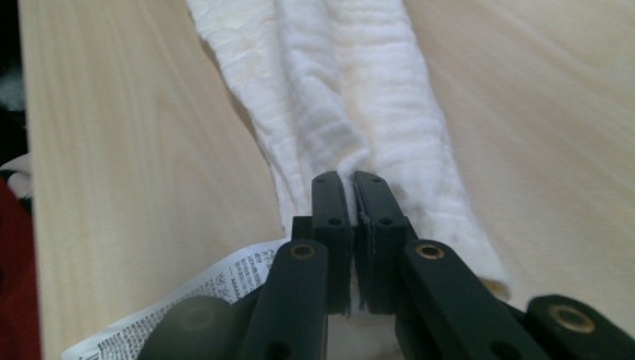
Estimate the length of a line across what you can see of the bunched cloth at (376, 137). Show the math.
Real size ≈ 6.5 cm
Opposite edges: (273, 177), (442, 113)
Size in the image = √((442 − 273)² + (177 − 113)²) = 181 px
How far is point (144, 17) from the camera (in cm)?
19.8
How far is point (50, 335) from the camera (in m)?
0.119
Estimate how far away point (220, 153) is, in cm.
14.1
